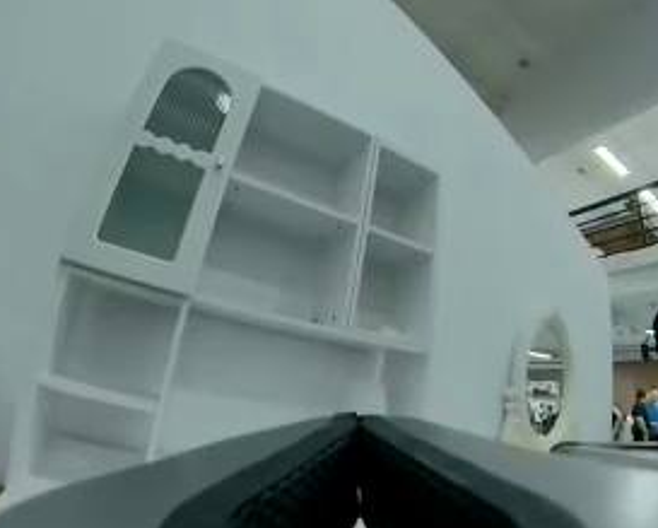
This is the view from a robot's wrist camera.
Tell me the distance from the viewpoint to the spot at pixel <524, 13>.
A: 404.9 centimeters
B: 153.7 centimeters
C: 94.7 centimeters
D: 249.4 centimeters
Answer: A: 404.9 centimeters
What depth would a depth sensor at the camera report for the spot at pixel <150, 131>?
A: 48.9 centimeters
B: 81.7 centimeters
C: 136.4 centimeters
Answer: B: 81.7 centimeters
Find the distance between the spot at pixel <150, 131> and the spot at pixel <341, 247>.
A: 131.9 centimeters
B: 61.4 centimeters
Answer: B: 61.4 centimeters
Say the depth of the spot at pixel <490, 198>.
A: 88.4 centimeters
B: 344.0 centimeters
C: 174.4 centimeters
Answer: C: 174.4 centimeters
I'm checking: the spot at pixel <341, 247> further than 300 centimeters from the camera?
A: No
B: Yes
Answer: A: No
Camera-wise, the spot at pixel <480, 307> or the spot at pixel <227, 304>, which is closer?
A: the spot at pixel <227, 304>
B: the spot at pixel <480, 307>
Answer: A: the spot at pixel <227, 304>
